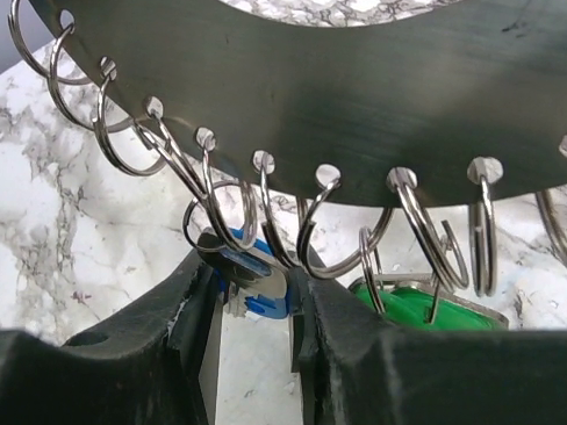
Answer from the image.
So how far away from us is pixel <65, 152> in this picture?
36.1 centimetres.

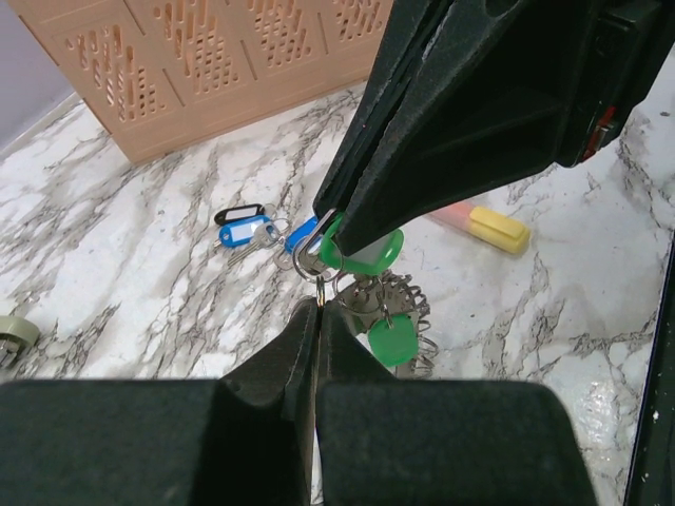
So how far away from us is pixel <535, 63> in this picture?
12.0 centimetres.

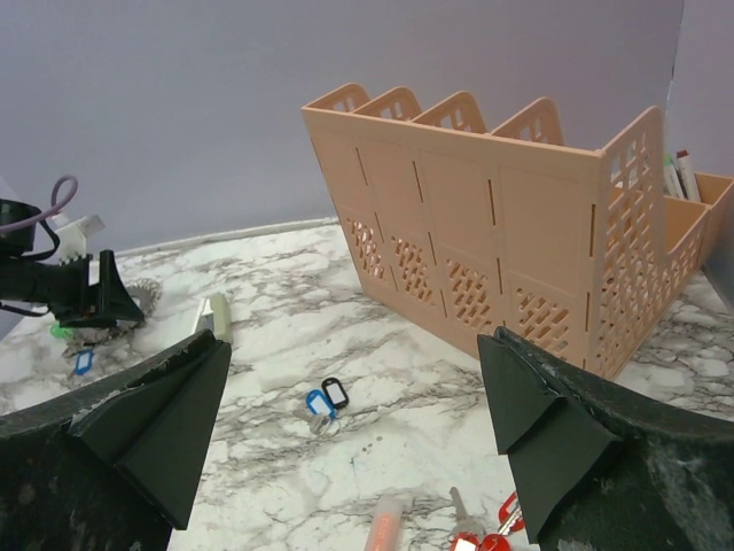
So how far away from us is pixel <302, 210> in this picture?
86.1 centimetres.

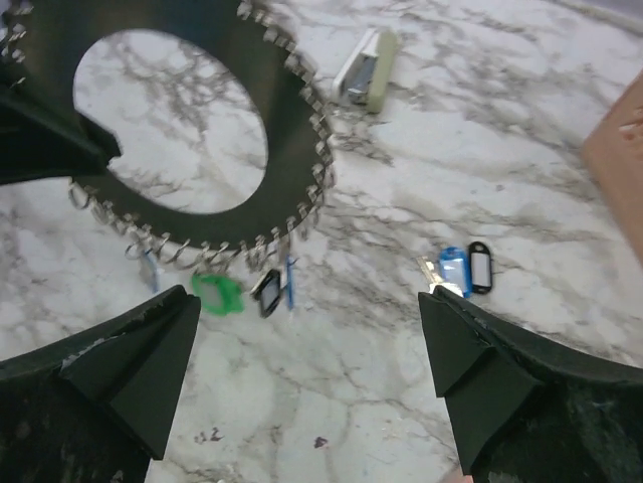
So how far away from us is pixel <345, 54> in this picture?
46.5 centimetres.

